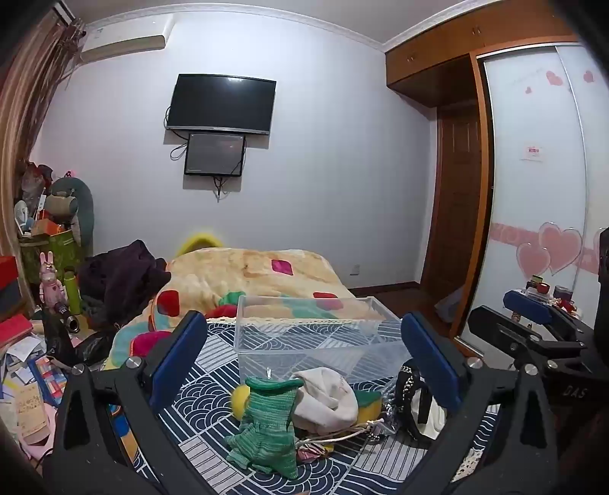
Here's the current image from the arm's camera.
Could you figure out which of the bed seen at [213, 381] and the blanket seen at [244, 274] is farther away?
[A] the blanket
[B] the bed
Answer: A
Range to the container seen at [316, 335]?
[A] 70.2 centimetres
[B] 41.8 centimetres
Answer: B
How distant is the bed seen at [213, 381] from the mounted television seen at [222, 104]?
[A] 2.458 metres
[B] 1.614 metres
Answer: B
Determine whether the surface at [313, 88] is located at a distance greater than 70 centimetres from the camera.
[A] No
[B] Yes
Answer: B
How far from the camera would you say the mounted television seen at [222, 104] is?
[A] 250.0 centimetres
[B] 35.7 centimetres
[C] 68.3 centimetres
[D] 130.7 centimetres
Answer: D
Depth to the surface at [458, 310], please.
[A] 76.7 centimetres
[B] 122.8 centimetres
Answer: B
